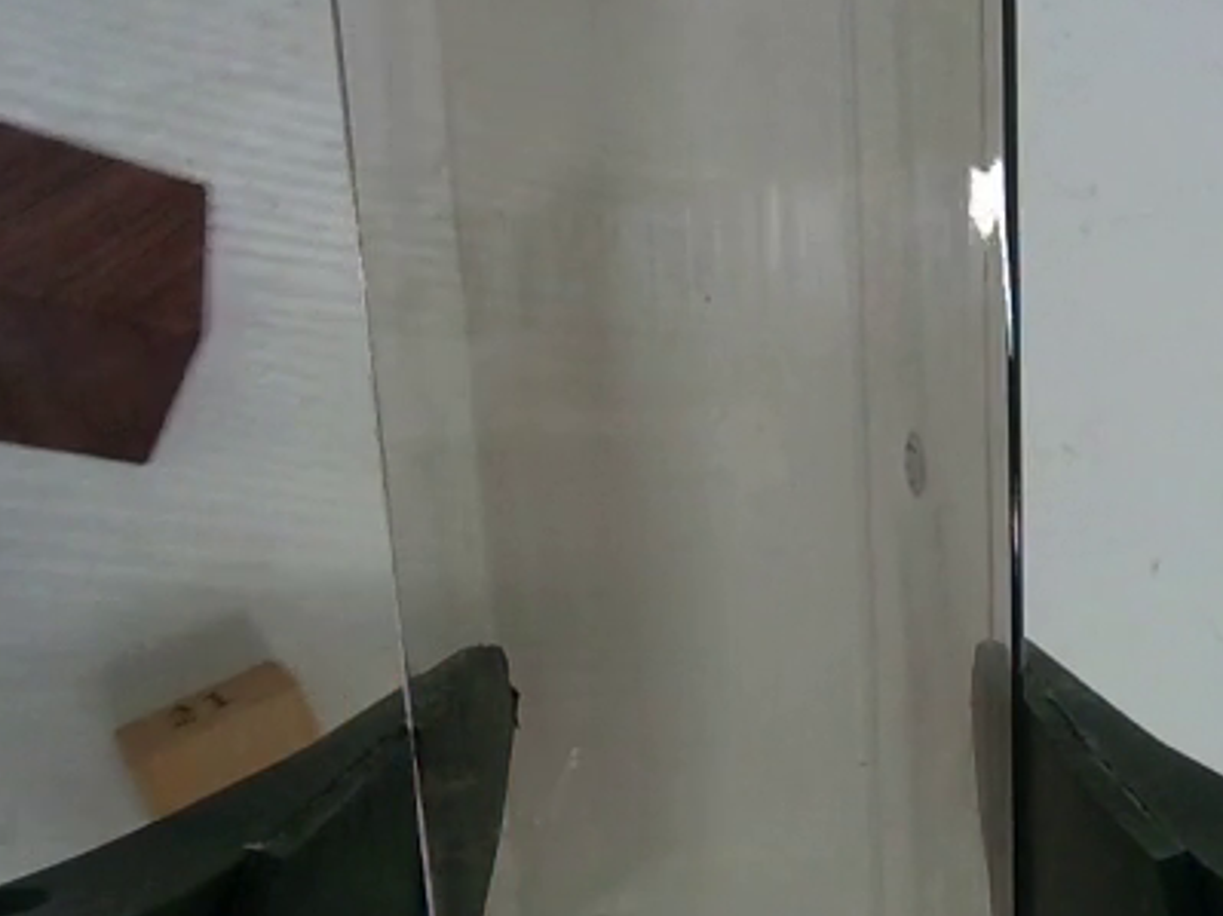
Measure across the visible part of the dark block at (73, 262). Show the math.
Actual span ≈ 3.9 cm
Edges: (36, 444), (96, 153)
Apparent span = √((96 − 36)² + (444 − 153)²) = 297 px
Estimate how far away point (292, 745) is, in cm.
17.4
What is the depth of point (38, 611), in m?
0.163
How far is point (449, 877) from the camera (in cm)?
12.2
